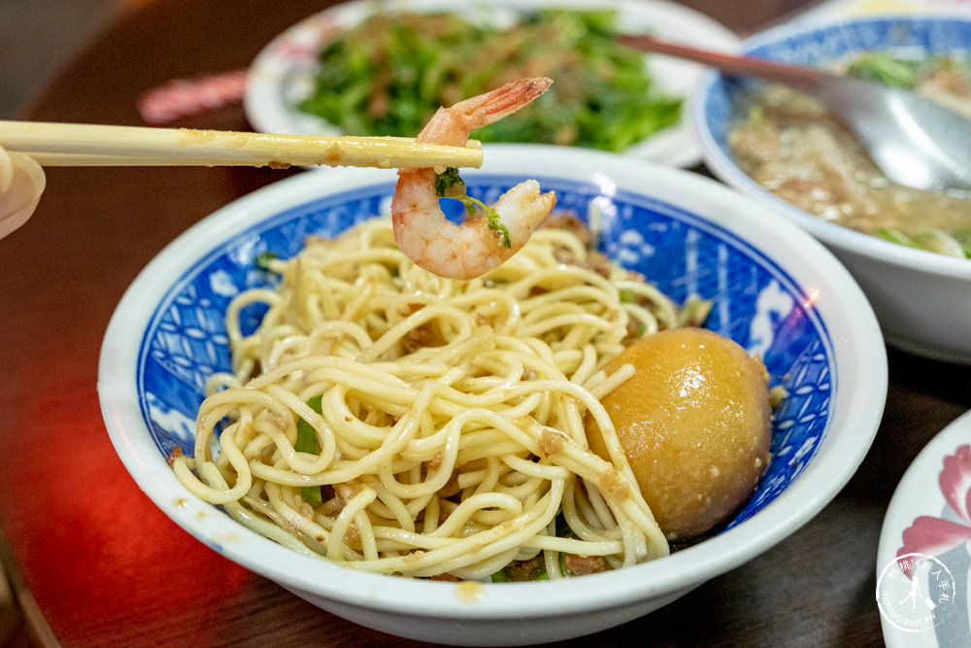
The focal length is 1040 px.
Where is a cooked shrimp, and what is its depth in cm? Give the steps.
Location: (473, 233)
Opposite edges: (442, 276), (508, 84)
Apparent size = √((508 − 442)² + (276 − 84)²) = 203 px
Physical size ≈ 4.6 cm
Distance = focal length × physical size ÷ apparent size = 1040 × 4.6 ÷ 203 = 23.6 cm
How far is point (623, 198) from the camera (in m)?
0.324
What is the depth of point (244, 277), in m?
0.303
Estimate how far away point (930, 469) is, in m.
0.249
